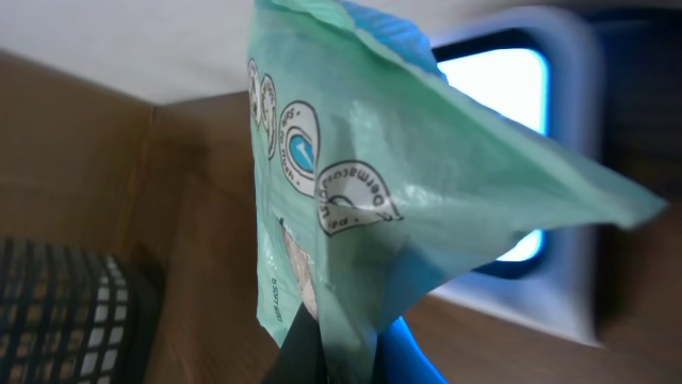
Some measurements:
Which is at a greater distance from the camera, the spot at (26,318) or the spot at (634,340)?
Answer:
The spot at (26,318)
So how far away from us is the spot at (420,120) in this picture?
Answer:
68 mm
Which is the more faraway one, the spot at (70,299) or the spot at (553,367)?
Answer:
The spot at (70,299)
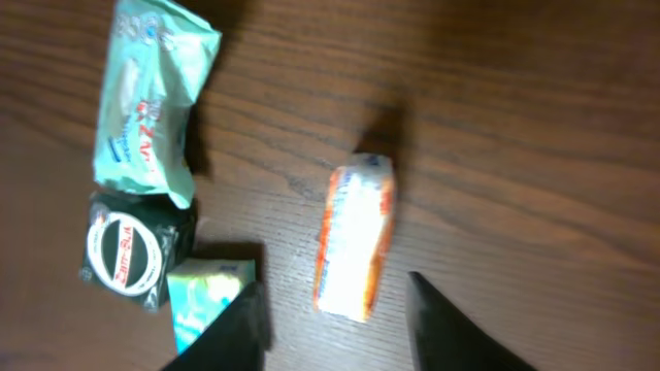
Which is at a greater distance from the camera, the spot at (236,291) or the spot at (151,72)?
Answer:
The spot at (236,291)
So how far away from us is the spot at (513,351) in this picture?
Answer:
199 mm
Which is the more faraway one, the spot at (123,208) or the spot at (566,211)?
Answer:
The spot at (123,208)
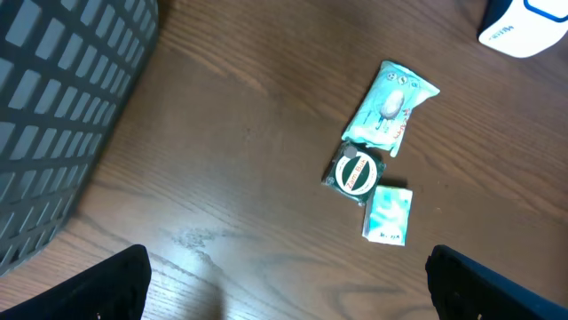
Which is at a greater distance from the camera, the spot at (519,36) or the spot at (8,204)?
Answer:
The spot at (519,36)
So how far away from us is the spot at (140,26) in this picture?
Answer:
297 mm
Which is the more faraway one, the spot at (453,120) or the spot at (140,52)?
Answer:
The spot at (453,120)
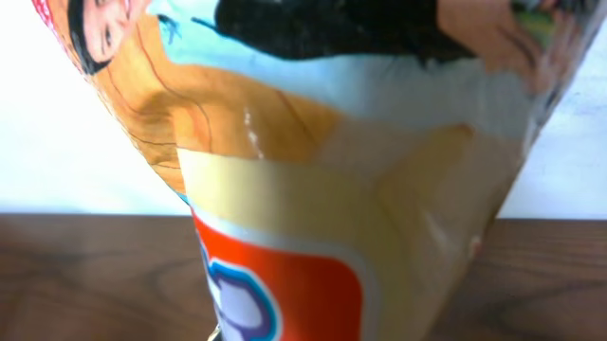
Which is at a greater distance from the camera, the spot at (519,199) or the spot at (13,234)?
Answer:
The spot at (13,234)
So how far away from us is the spot at (131,165) in this picture?
Answer:
424 mm
Which is the more faraway one, the spot at (88,108) or the spot at (75,304)?
Answer:
The spot at (75,304)
